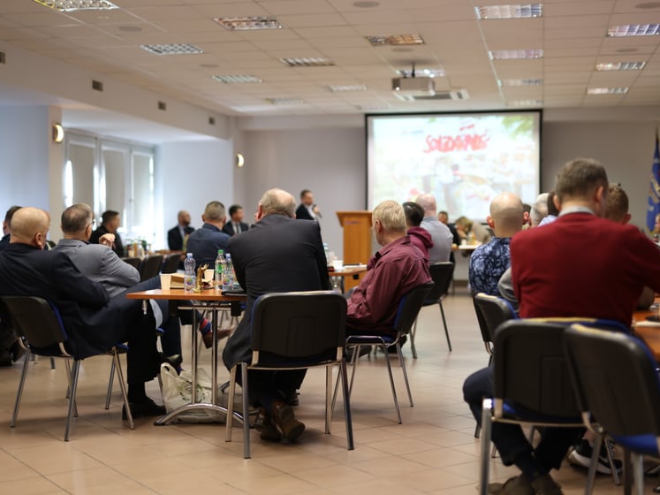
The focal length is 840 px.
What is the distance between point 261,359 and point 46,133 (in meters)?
8.16

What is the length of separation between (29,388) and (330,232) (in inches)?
482

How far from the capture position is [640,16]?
852cm

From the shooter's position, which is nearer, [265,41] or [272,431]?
[272,431]

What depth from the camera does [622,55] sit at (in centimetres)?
1068

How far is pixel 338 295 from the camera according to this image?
4133mm

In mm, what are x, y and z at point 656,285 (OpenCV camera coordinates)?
(1084, 128, 2774)

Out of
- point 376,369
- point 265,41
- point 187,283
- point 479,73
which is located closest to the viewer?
point 187,283

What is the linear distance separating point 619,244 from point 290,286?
211 cm

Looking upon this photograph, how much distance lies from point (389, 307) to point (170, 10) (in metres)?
4.67

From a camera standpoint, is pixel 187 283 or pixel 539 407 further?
pixel 187 283

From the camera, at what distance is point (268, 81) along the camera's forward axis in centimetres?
1281

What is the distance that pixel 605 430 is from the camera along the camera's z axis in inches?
102

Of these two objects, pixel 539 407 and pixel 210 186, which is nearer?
pixel 539 407

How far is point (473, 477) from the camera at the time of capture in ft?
12.9

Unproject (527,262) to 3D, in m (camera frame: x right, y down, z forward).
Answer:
(0.70, 0.05, 2.97)

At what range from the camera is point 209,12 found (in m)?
8.44

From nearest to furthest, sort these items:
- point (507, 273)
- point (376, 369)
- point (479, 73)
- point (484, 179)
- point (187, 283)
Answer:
1. point (507, 273)
2. point (187, 283)
3. point (376, 369)
4. point (479, 73)
5. point (484, 179)

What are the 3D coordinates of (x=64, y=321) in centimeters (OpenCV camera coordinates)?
(-149, 41, 469)

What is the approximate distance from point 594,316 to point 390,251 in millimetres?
2339

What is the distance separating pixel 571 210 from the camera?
2938mm

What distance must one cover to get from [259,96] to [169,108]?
5.10 feet

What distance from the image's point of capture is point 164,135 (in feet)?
52.4
